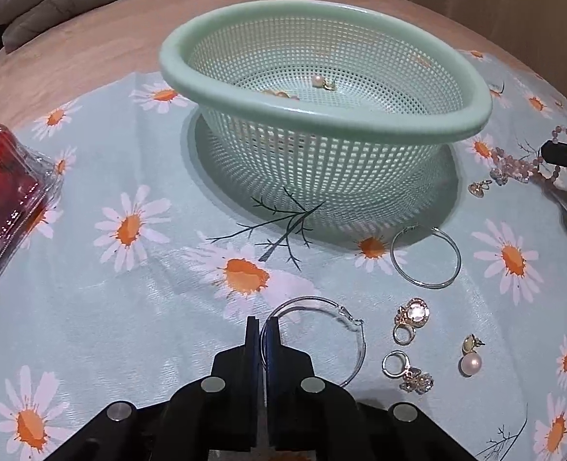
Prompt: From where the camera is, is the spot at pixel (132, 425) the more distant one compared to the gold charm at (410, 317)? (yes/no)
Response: No.

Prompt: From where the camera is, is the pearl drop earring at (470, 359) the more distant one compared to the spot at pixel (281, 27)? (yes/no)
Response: No.

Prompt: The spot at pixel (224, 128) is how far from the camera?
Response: Roughly 14.5cm.

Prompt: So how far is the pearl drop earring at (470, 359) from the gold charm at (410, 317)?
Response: Roughly 4.3cm.

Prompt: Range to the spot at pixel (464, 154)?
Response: Roughly 22.3cm.

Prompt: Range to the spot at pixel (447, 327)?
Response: Roughly 13.5cm.

